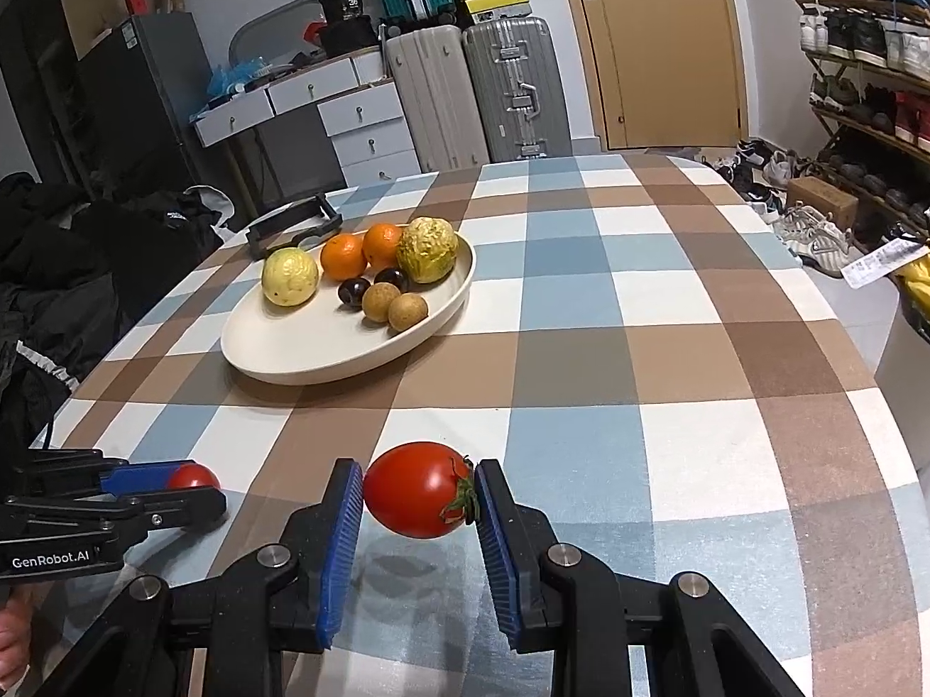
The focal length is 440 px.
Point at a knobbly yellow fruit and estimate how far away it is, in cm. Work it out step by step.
Pixel: (290, 272)
Opposite edges: (284, 306), (296, 247)
Size in the image = √((296 − 284)² + (306 − 247)²) = 60 px
True size ≈ 4.8 cm
Depth = focal length × true size / size in the image = 440 × 4.8 / 60 = 35.2 cm
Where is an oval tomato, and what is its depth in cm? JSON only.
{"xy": [417, 487], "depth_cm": 11.4}
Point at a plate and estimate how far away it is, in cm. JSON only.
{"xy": [322, 340], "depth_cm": 30.3}
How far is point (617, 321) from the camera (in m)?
0.241
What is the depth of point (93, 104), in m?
1.495
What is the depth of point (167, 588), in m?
0.069
